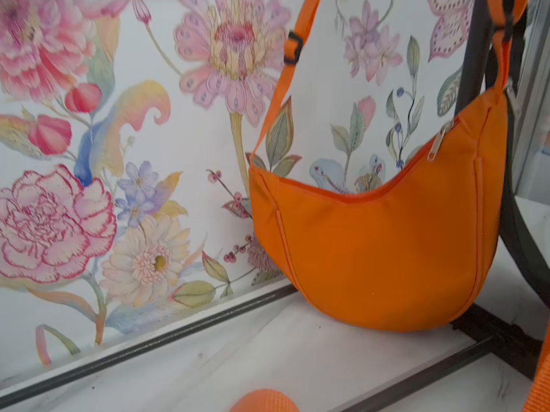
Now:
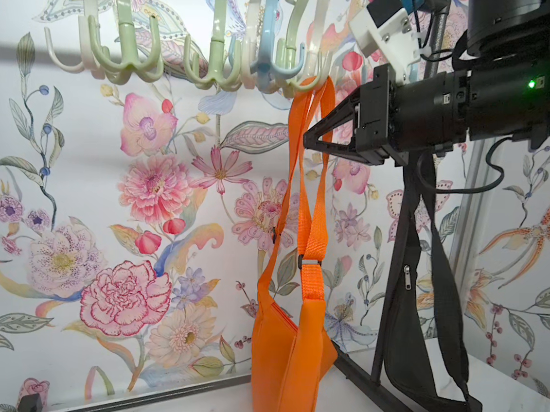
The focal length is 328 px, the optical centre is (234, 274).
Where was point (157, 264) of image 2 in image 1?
[78, 167]
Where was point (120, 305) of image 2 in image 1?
[44, 239]
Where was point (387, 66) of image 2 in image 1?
out of view
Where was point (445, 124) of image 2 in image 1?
out of view
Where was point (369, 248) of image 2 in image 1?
[400, 78]
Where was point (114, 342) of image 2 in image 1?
[54, 291]
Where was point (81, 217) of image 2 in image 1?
out of view
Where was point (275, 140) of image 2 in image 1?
out of view
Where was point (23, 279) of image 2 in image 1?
out of view
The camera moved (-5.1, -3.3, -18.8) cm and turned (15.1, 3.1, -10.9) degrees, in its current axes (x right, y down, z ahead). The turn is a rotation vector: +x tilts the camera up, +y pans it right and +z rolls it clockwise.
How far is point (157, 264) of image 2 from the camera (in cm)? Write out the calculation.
Match in image 1: (78, 167)
Lens distortion: small, but non-square pixels can throw off triangulation
Estimated depth ≈ 58.0 cm
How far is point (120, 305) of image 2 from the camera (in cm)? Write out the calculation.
Match in image 1: (44, 239)
Lens distortion: small
Corrected for the turn = (44, 239) rotated by (-15.1, -3.1, 10.9) degrees = (23, 288)
Shift in x = 23 - 120 = -97 px
Pixels from centre = 23 - 234 = -211 px
Depth = (focal length × move right - pixels from centre × move ahead) / shift = (328 × (-5.1) - (-211) × (-18.8)) / (-97) = (-1672.8 - 3966.8) / (-97) = -5639.6 / (-97) = 58.1 cm
